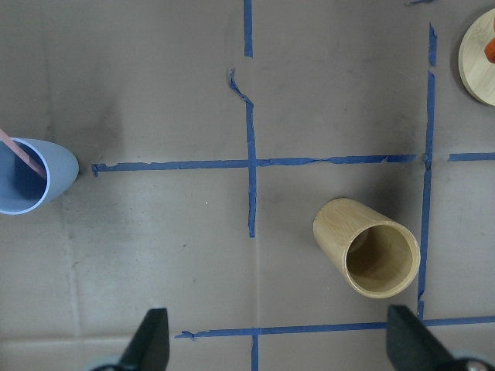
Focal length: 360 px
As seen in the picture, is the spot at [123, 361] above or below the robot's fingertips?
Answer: below
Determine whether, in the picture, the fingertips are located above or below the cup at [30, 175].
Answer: below
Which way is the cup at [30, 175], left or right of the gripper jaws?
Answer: left
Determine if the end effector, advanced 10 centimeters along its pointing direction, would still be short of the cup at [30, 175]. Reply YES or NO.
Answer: YES
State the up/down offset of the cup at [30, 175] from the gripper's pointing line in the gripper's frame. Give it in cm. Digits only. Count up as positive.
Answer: 4.4
